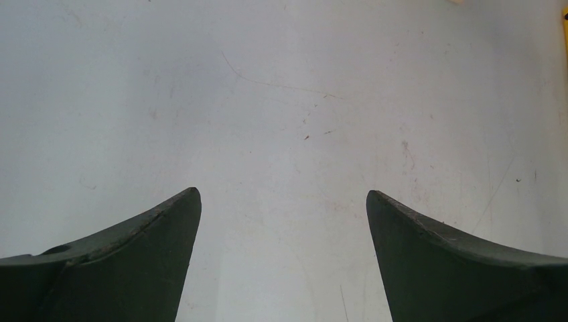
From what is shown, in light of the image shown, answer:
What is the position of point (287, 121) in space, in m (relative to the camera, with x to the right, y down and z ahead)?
(0.001, -0.049, 0.352)

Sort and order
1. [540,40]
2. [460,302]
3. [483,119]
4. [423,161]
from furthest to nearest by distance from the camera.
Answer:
[540,40], [483,119], [423,161], [460,302]

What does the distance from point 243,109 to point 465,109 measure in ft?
1.178

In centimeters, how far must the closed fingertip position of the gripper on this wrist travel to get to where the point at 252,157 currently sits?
18.8

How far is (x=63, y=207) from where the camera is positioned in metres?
0.266

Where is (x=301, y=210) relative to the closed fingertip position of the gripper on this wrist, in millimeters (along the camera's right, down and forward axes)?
(20, 40, 196)

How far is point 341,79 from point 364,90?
3.7cm

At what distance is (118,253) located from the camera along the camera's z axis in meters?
0.077

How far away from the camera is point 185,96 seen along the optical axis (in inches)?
12.41

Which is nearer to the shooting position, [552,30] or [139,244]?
[139,244]

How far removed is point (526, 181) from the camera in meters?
0.488

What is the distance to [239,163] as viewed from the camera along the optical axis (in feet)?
1.072

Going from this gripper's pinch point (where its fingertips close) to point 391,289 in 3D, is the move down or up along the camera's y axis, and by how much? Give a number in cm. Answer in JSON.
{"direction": "down", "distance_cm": 3.3}

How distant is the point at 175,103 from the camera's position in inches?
12.24

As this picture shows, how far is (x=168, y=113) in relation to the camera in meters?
0.307

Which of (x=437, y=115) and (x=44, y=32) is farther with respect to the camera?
(x=437, y=115)

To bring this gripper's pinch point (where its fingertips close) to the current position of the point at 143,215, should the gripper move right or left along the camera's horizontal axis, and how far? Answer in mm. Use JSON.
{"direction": "left", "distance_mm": 50}

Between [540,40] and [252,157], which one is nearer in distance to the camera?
[252,157]

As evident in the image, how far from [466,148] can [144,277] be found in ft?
1.603

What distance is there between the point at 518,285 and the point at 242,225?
286 mm

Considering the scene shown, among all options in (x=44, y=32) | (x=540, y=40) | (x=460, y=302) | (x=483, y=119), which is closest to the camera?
(x=460, y=302)

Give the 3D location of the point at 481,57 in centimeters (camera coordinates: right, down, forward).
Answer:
(33.4, -17.8, 48.6)

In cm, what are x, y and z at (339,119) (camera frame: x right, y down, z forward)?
(7.1, -5.6, 37.8)

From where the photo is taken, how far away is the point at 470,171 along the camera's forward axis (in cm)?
44.6

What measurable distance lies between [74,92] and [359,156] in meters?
0.327

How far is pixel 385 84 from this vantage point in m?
0.409

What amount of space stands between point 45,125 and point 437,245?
0.334 meters
